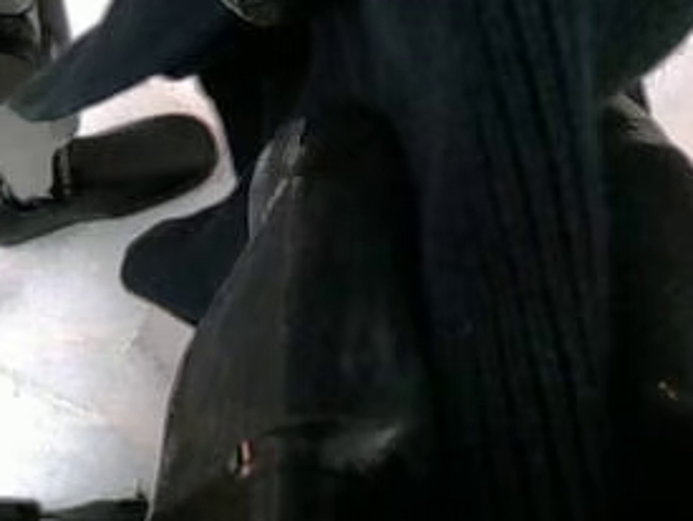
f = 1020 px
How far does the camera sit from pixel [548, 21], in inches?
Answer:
Estimated at 2.4 inches.
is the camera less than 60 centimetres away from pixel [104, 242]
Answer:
No
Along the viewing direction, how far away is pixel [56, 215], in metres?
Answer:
Roughly 0.757 metres.
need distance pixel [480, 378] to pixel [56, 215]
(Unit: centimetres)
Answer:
The distance is about 73.1 centimetres.
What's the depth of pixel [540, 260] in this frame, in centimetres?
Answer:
6.1 centimetres or so.
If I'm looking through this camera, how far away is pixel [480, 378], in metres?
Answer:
The camera is 0.061 metres from pixel [480, 378].
